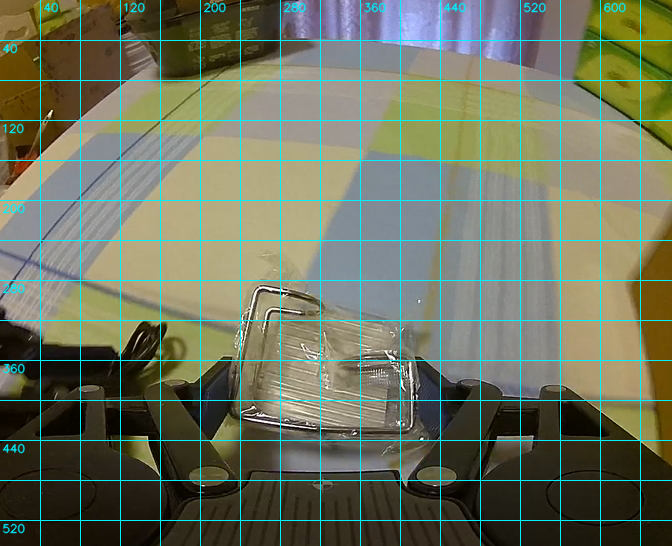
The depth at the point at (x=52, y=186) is 29 centimetres.
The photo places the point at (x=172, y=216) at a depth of 25 centimetres.
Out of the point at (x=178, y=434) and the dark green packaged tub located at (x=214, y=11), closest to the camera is the point at (x=178, y=434).
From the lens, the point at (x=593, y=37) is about 34 centimetres away.
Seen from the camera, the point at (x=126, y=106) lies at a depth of 38 centimetres.
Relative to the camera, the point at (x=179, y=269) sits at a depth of 22 centimetres.
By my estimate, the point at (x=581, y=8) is 64 centimetres from the camera.
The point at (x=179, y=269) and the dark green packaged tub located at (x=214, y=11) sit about 33 centimetres from each other.
